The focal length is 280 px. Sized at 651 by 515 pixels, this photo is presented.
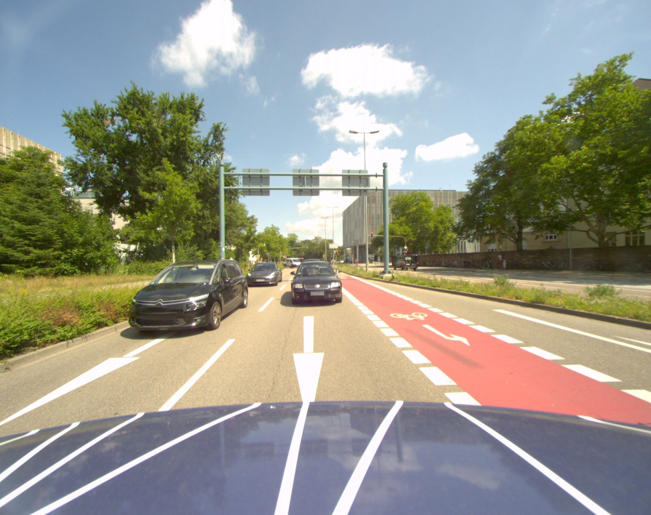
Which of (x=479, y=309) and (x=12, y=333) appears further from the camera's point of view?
(x=479, y=309)

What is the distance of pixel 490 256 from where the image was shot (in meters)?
38.6

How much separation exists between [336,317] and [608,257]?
31340 millimetres

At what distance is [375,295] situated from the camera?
11.9 meters

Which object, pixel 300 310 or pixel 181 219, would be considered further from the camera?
pixel 181 219

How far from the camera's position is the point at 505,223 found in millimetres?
34188

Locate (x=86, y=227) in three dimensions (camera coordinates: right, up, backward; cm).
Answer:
(-1528, 188, -1658)

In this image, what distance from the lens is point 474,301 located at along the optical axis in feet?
32.0

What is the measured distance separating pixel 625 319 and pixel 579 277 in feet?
65.1

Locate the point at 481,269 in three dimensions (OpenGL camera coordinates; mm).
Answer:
(19834, -1552, -36978)

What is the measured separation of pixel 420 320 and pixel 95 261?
19.3 meters

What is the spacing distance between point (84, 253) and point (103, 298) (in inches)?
531

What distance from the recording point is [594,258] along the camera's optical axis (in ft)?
90.7

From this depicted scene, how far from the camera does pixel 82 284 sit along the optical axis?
1381cm

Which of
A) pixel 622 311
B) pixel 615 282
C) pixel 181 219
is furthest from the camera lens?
pixel 615 282

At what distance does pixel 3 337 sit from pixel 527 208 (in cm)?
3844

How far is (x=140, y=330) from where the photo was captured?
17.2ft

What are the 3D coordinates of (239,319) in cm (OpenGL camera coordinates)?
(-252, -180, -781)

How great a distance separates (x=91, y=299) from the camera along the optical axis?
6116 millimetres

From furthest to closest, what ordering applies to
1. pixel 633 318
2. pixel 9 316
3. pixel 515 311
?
1. pixel 515 311
2. pixel 633 318
3. pixel 9 316

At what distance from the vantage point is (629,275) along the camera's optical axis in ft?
73.2

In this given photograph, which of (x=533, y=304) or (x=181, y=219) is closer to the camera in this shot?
(x=533, y=304)

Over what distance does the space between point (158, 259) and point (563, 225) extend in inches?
1593
